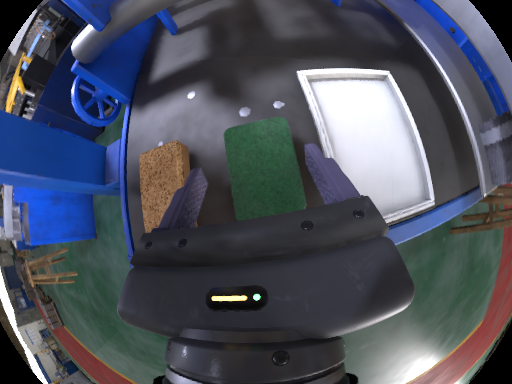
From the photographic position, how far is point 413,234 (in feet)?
0.498

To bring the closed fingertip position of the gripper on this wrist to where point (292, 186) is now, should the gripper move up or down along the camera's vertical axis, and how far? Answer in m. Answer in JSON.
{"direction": "down", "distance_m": 0.019}

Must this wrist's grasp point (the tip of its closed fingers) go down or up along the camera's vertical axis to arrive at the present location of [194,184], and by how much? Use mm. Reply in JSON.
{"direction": "down", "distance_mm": 18}

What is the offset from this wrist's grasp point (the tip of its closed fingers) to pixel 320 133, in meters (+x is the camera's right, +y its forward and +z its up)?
(0.070, 0.015, 0.037)

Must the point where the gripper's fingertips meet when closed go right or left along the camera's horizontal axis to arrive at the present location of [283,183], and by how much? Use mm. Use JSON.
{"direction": "right", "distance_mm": 27}

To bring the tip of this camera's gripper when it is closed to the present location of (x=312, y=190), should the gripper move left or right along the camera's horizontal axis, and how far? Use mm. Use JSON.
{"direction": "right", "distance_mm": 63}

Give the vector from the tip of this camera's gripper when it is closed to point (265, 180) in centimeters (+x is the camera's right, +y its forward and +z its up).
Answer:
(1.1, 0.3, -1.4)

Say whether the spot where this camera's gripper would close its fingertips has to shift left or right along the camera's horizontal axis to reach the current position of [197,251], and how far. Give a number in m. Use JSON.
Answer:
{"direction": "left", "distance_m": 0.020}

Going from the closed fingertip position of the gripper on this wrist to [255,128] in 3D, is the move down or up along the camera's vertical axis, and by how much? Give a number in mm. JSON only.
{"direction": "up", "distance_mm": 37}

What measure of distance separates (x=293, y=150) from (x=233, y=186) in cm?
6.4

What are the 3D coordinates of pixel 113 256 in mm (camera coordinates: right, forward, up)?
(-1190, 1026, -539)

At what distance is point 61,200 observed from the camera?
750 mm

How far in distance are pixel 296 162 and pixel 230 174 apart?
0.202 feet

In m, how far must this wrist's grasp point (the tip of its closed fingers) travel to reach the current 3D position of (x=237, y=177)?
0.019

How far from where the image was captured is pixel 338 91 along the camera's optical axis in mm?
177

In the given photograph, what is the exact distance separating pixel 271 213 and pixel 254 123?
0.287ft

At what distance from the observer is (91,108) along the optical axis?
91.5 centimetres

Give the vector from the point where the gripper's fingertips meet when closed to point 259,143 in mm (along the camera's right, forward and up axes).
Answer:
(6, 7, 21)

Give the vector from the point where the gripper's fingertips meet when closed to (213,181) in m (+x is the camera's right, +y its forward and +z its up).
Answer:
(-0.046, 0.044, -0.012)

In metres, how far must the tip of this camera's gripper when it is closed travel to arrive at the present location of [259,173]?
0.010
